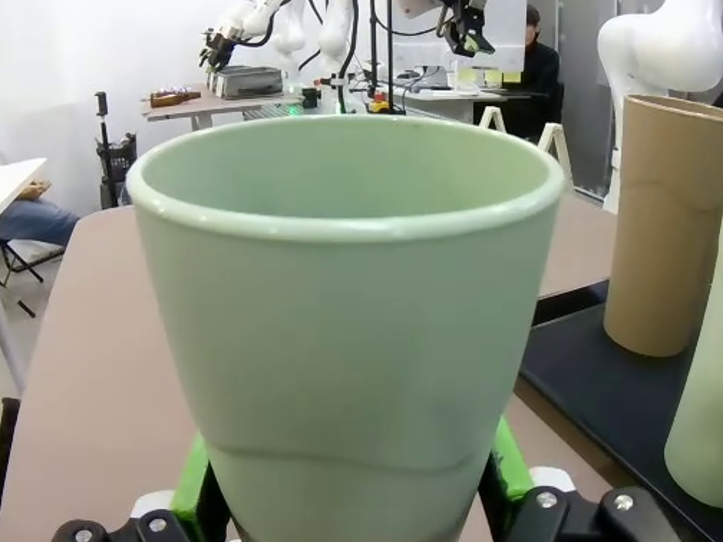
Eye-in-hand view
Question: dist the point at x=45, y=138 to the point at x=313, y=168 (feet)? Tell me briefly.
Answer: approx 10 feet

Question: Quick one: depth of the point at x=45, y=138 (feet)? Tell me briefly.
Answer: About 8 feet.

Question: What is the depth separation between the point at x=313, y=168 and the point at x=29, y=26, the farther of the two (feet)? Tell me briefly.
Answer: 7 feet behind.

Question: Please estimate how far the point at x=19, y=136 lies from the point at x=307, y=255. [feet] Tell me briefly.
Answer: Straight line: 10 feet.

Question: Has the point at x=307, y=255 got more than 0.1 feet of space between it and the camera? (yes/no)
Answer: yes

